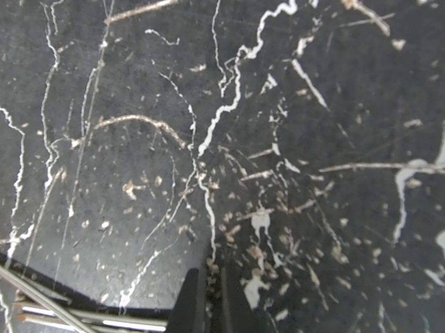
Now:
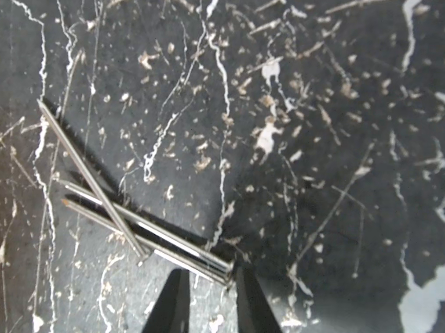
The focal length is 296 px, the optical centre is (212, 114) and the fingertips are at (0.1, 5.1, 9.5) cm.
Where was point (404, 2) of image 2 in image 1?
[396, 173]
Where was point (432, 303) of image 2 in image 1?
out of view
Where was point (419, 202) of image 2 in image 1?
out of view
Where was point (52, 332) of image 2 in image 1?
out of view
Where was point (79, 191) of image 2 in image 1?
[45, 320]
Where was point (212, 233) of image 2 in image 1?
out of view
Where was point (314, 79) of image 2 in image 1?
[304, 237]
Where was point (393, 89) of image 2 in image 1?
[383, 259]
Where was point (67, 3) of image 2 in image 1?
[52, 117]
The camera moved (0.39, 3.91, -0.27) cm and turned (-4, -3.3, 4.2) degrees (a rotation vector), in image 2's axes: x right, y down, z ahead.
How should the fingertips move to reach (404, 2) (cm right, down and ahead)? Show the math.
Match in image 1: (396, 173)
Lens distortion: small
Corrected for the turn = (396, 173) rotated by (4, 3.3, -4.2) degrees = (422, 139)
Disparity in y = 139 − 2 = 137 px
Pixels from centre = 139 − 114 = 25 px
Depth = (focal length × move down − pixels from centre × move ahead) / disparity = (296 × 3.91 − 25 × (-0.27)) / 137 = (1157.36 − (-6.75)) / 137 = 1164.11 / 137 = 8.5 cm
Right of the camera ≈ 5.5 cm
Down from the camera ≈ -3.0 cm
From the fingertips = (right, down, depth) − fingertips = (5.5, -3.0, 8.5) − (0.1, 5.1, 9.5) = (5.4, -8.1, -1.0) cm
Is that point where the fingertips would close? no
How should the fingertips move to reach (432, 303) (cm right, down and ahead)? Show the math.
Match in image 1: out of view, so can't triangulate
Depth by eye ≈ 9.3 cm
Right of the camera ≈ 6.9 cm
Down from the camera ≈ 5.6 cm
From the fingertips = (right, down, depth) − fingertips = (6.9, 5.6, 9.3) − (0.1, 5.1, 9.5) = (6.8, 0.5, -0.2) cm
Is that point where the fingertips would close? no
